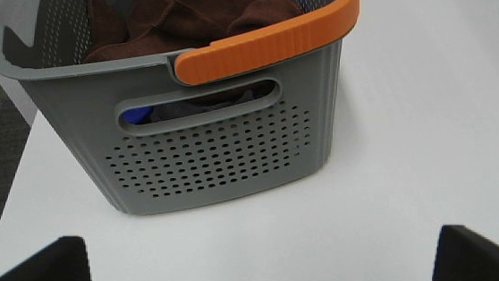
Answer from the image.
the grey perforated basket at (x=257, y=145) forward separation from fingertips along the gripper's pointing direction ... 9.8 in
